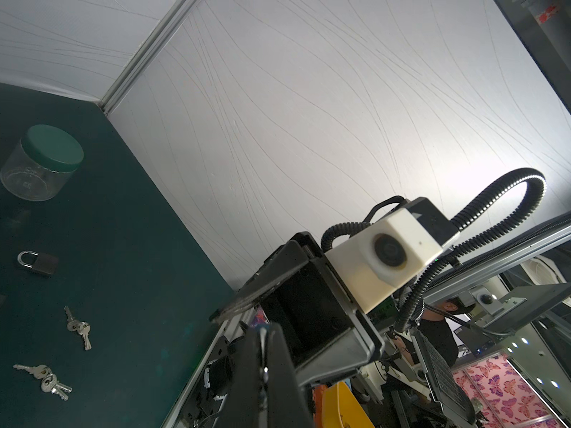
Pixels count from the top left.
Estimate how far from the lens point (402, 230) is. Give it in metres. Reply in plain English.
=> Looks like 0.138 m.
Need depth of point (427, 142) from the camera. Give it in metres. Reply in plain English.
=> Roughly 0.656 m.
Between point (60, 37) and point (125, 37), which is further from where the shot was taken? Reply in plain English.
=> I'd go with point (125, 37).
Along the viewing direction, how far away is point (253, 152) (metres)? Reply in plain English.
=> The camera is 0.713 m from point (253, 152).
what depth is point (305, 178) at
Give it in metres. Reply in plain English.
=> Close to 0.710 m.
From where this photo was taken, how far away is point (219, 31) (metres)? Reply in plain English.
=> It's about 0.656 m away.
